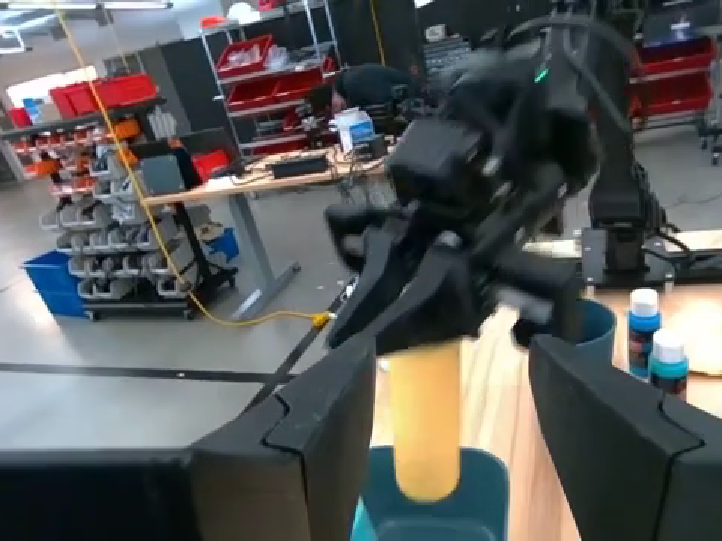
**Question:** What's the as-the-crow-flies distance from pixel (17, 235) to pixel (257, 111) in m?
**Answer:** 3.00

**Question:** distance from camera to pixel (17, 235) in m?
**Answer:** 5.62

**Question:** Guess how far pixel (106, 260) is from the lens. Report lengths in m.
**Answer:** 3.13

